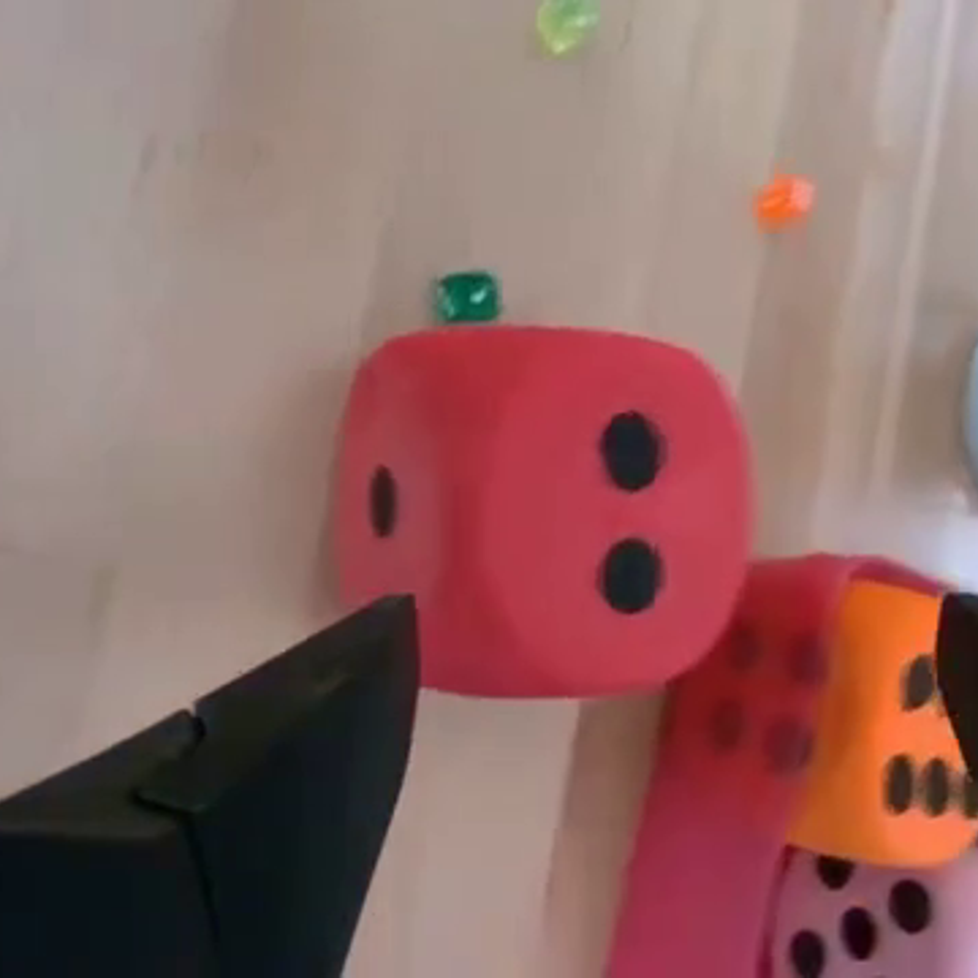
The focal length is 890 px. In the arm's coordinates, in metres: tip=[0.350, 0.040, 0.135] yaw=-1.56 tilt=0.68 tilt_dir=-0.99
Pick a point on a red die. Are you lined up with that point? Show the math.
Red die: at (536, 509)
Where the gripper would land, going straight down: (401, 566)
Gap right in the picture ≈ 0.019 m
Gap up in the picture ≈ 0.013 m
Picture right, in the arm's axes = (cos(yaw), sin(yaw)) = (cos(-1.56), sin(-1.56)) = (0.011, -1.000)
Picture up, in the arm's axes = (-sin(yaw), cos(yaw)) = (1.000, 0.011)
Move = gap right × picture right + gap up × picture up = 0.019 × (0.011, -1.000) + 0.013 × (1.000, 0.011) = (0.013, -0.019) m
New position = tip + move = (0.350, 0.040) + (0.013, -0.019) = (0.363, 0.021) m
Distance to move = √(0.013² + (-0.019)²) = 0.023 m
Lined up (within 0.02 m)? 0.023 ≥ 0.02, so no
